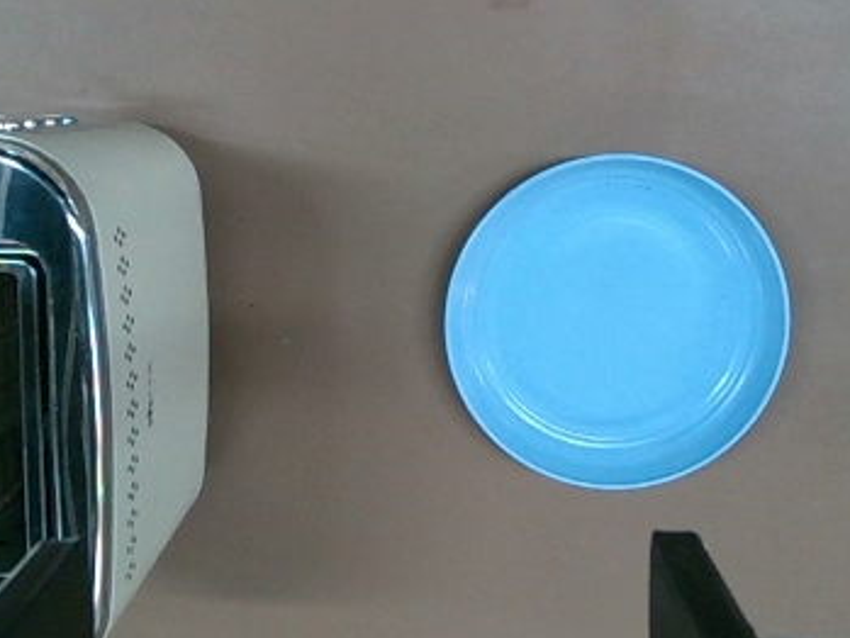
Question: From where the fingers are now, what move reaches the toaster? Give all three directions.
A) 15 cm to the right; 3 cm up; 22 cm forward
B) 15 cm to the right; 3 cm down; 22 cm forward
C) 15 cm to the left; 3 cm up; 22 cm forward
D) 15 cm to the left; 3 cm down; 22 cm forward
Answer: C)

Question: Give the horizontal offset in the image from the fingertips to the blue plate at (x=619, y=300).
A) 12 cm to the right
B) 12 cm to the left
Answer: A)

Question: How far past the fingertips, in the pointing direction, is the blue plate?
A) 23 cm
B) 13 cm
C) 40 cm
Answer: C)

